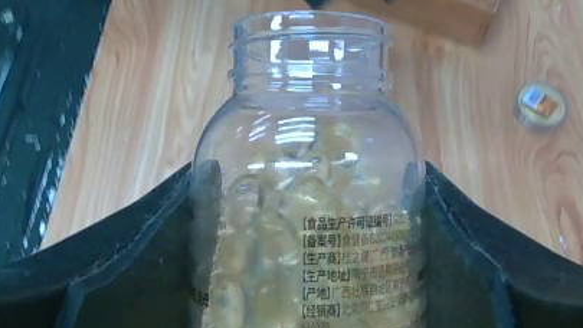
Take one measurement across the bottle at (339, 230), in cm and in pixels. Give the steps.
Actual size ≈ 4.5 cm
Opposite edges: (192, 229), (421, 231)
Size in the image = √((421 − 192)² + (231 − 229)²) = 229 px
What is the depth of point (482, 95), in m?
0.449
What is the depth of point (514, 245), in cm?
8.9
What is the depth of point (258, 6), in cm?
48.3
